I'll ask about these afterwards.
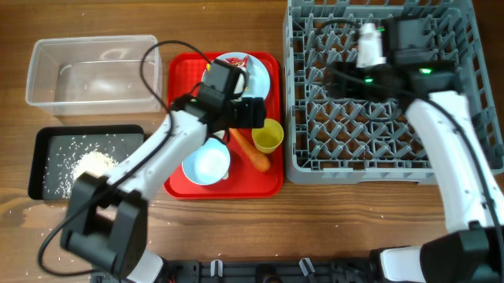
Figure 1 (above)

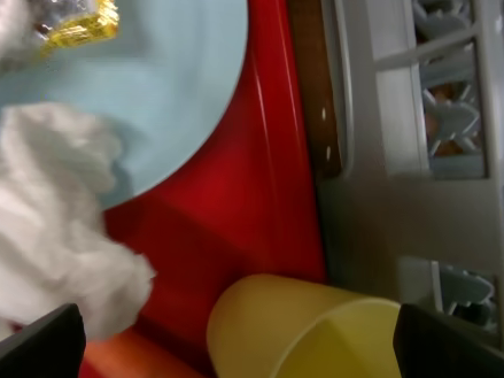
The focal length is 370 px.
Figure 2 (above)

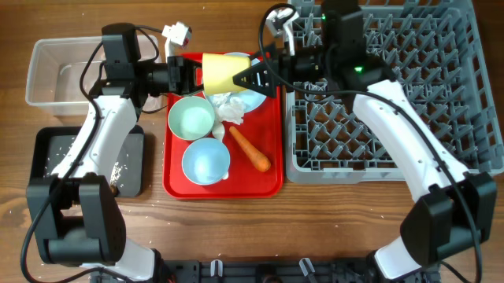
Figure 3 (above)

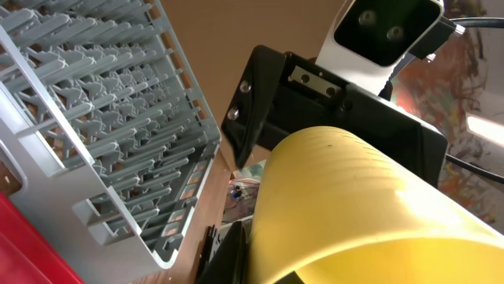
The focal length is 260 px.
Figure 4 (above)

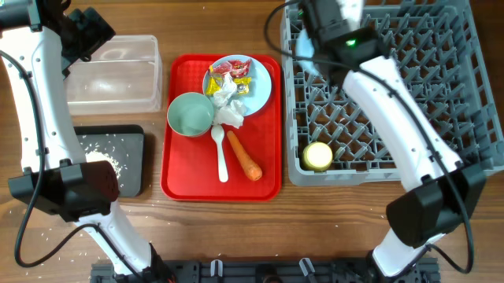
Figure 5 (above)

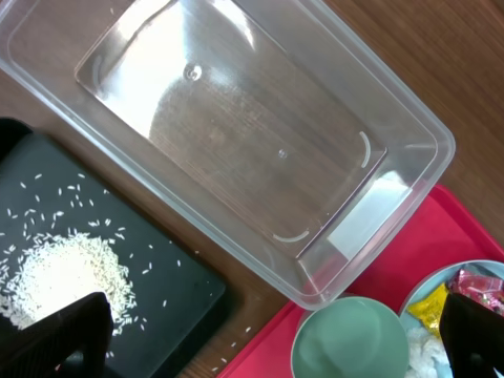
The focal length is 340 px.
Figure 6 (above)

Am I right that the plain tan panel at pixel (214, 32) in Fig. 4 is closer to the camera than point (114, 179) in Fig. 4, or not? Nope.
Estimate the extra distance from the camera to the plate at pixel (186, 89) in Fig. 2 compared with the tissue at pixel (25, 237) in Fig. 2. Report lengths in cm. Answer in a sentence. The gap is 6.3cm.
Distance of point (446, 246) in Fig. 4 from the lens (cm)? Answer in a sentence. It's 8.4cm away.
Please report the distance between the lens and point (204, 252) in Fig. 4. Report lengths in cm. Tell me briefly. 61.2cm from the camera.
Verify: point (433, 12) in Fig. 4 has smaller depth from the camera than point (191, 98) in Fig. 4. Yep.
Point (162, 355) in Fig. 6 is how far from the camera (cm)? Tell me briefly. About 36.7cm.
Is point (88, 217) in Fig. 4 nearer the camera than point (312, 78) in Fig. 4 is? Nope.
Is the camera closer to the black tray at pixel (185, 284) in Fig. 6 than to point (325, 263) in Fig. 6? Nope.
